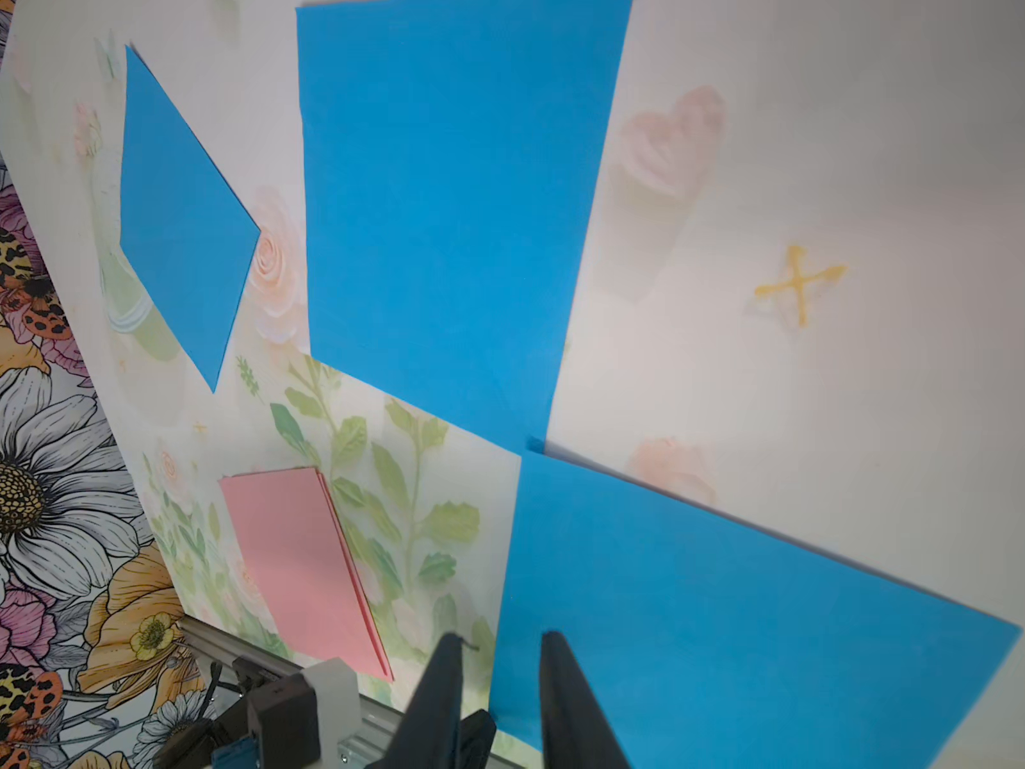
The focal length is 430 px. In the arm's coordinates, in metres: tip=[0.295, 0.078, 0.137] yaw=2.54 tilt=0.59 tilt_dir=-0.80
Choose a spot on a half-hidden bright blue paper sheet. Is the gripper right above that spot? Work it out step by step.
Half-hidden bright blue paper sheet: pixel (756, 655)
Spot straight below the gripper: (660, 433)
Error right in the image ≈ 0.055 m
Error up in the image ≈ -0.092 m
Image right, in the arm's axes = (cos(yaw), sin(yaw)) = (cos(2.54), sin(2.54)) = (-0.824, 0.566)
Image up, in the arm's axes = (-sin(yaw), cos(yaw)) = (-0.566, -0.824)
Move = error right · image right + error up · image up = 0.055 · (-0.824, 0.566) + (-0.092) · (-0.566, -0.824) = (0.007, 0.107) m
Goal = tip + move = (0.295, 0.078) + (0.007, 0.107) = (0.302, 0.185) m
Distance to move = √(0.007² + 0.107²) = 0.107 m
Lined up (within 0.02 m)? 0.107 ≥ 0.02, so no
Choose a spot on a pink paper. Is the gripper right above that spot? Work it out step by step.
Pink paper: pixel (282, 514)
Spot straight below the gripper: (660, 433)
Error right in the image ≈ -0.327 m
Error up in the image ≈ -0.156 m
Image right, in the arm's axes = (cos(yaw), sin(yaw)) = (cos(2.54), sin(2.54)) = (-0.824, 0.566)
Image up, in the arm's axes = (-sin(yaw), cos(yaw)) = (-0.566, -0.824)
Move = error right · image right + error up · image up = -0.327 · (-0.824, 0.566) + (-0.156) · (-0.566, -0.824) = (0.358, -0.057) m
Goal = tip + move = (0.295, 0.078) + (0.358, -0.057) = (0.653, 0.021) m
Distance to move = √(0.358² + (-0.057)²) = 0.363 m
Lined up (within 0.02 m)? 0.363 ≥ 0.02, so no
